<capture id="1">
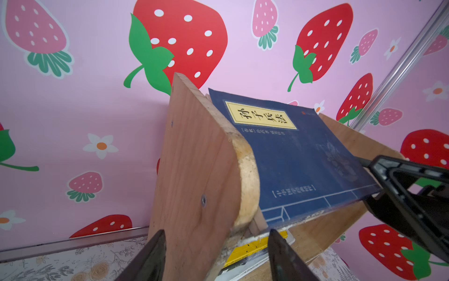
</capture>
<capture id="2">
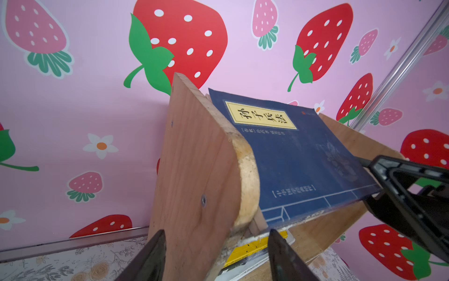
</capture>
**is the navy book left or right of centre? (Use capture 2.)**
right

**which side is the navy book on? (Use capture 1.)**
right

